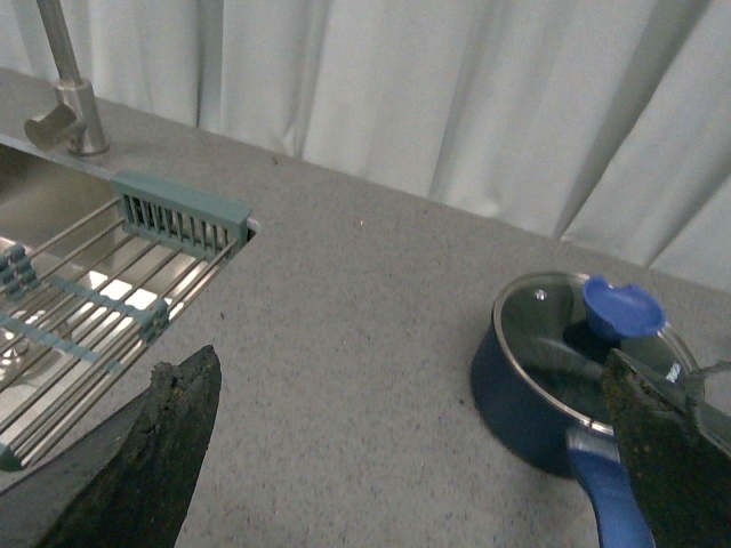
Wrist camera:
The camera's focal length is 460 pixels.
Is it the pot at (537, 389) or the drying rack at (93, 309) that's farther from the camera?
the drying rack
Which one's nearer, the spot at (263, 308) or the faucet at (67, 86)?
the spot at (263, 308)
Is the spot at (134, 331) more remote from the camera than the spot at (153, 148)? Return a boolean.
false
